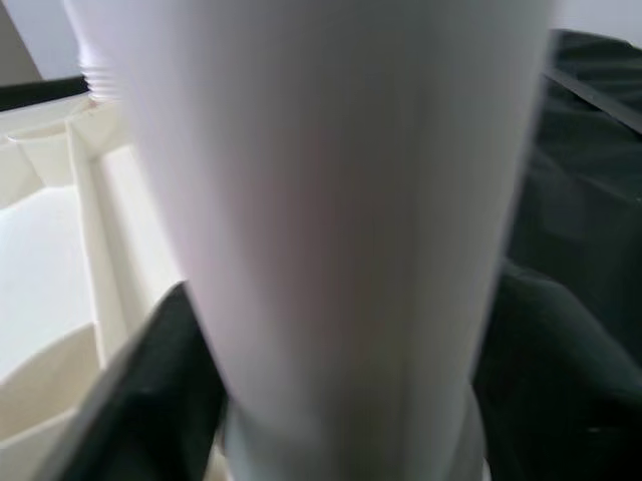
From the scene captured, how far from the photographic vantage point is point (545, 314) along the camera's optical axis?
0.208 ft

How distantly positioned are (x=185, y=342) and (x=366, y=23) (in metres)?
0.049

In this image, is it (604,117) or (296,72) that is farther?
(604,117)

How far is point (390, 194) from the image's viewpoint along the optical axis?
0.160ft

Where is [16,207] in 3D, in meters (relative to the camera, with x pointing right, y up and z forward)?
(-0.168, 0.015, 0.222)

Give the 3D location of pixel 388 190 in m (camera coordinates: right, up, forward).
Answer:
(0.008, 0.005, 0.049)

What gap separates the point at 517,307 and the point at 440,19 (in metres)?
0.046

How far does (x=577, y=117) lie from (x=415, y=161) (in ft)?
0.864

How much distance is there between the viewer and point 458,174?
0.168ft

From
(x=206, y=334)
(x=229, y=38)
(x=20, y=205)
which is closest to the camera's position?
(x=229, y=38)

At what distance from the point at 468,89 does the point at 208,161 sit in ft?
0.106

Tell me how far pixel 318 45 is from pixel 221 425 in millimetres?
59

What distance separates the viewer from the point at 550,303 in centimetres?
6.4

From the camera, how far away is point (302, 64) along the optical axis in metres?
0.042

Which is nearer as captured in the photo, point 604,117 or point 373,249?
point 373,249

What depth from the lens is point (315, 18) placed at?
4.0 cm

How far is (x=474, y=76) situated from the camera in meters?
0.047

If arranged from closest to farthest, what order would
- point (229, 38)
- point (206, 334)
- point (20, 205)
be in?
point (229, 38) < point (206, 334) < point (20, 205)

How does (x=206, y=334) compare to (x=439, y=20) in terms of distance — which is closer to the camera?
(x=439, y=20)

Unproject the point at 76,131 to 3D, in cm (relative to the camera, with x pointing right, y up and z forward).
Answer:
(-15.6, 6.6, 25.6)

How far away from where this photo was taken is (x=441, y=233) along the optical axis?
0.174ft

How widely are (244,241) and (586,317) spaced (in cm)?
5.3

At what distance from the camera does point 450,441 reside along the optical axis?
6.4 centimetres
